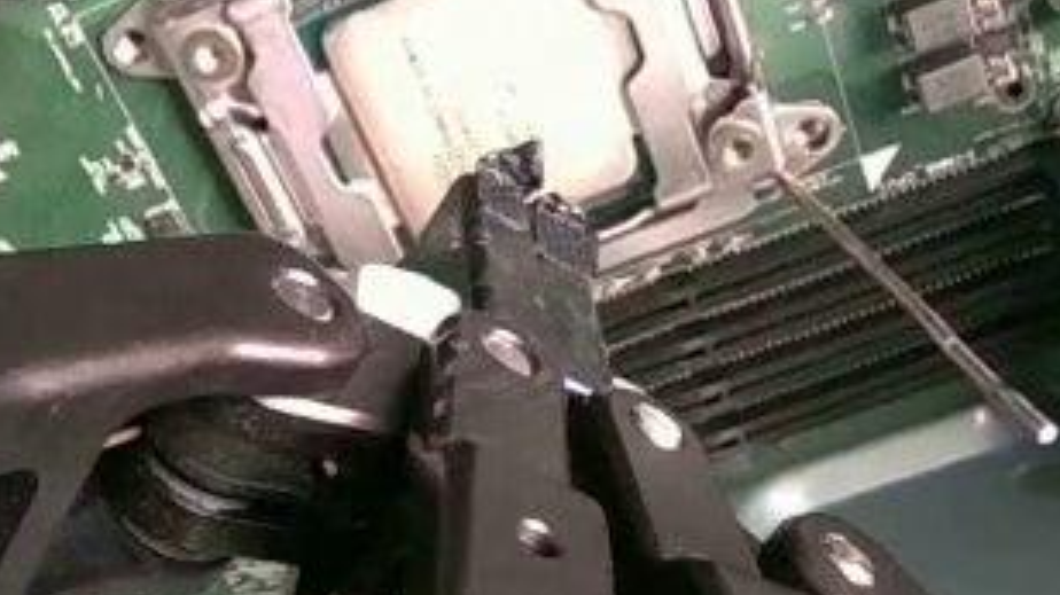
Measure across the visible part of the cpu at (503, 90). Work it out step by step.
Physical span ≈ 4.3 cm
Opposite edges: (370, 140), (634, 41)
Apparent span = √((634 − 370)² + (140 − 41)²) = 282 px
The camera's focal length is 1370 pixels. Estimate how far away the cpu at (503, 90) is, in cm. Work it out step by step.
Depth = focal length × physical span / apparent span = 1370 × 4.3 / 282 = 20.9 cm
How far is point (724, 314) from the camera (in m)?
0.24
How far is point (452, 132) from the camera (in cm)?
21.2
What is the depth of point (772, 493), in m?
0.25
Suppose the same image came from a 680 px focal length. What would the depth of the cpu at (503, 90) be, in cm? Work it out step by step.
Depth = focal length × physical span / apparent span = 680 × 4.3 / 282 = 10.4 cm
